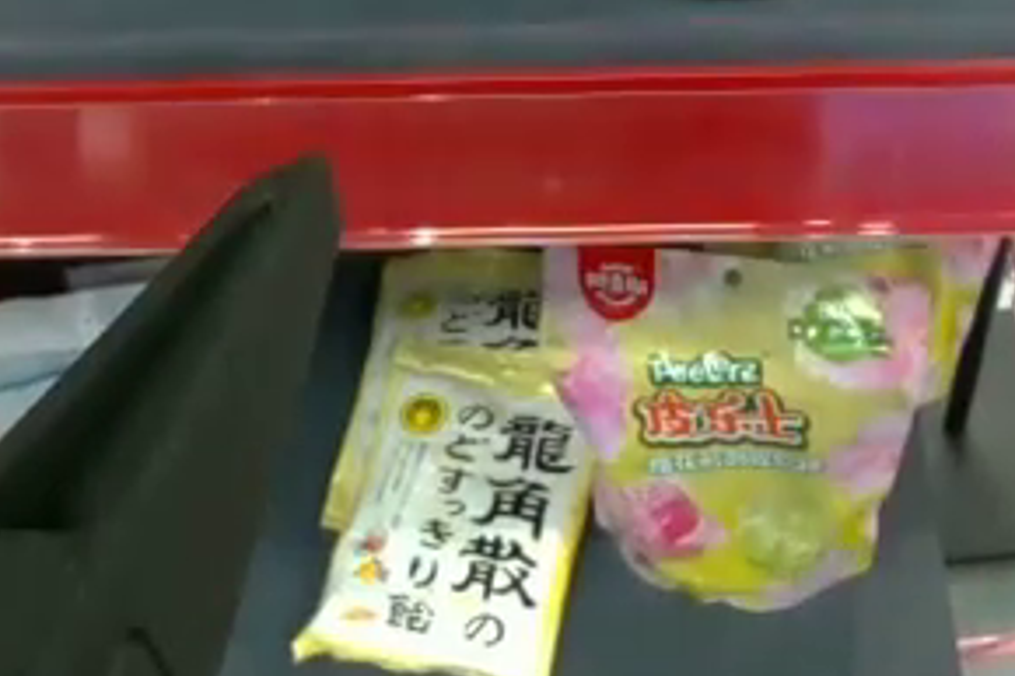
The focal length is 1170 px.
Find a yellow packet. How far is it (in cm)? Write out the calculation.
Location: (740, 362)
Opposite edges: (580, 422), (905, 440)
Apparent span = √((905 - 580)² + (440 - 422)²) = 325 px
Physical span ≈ 14.9 cm
Distance from the camera = focal length · physical span / apparent span = 1170 · 14.9 / 325 = 53.6 cm
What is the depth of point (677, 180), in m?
0.26
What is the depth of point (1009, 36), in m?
0.26
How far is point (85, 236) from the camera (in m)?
0.27
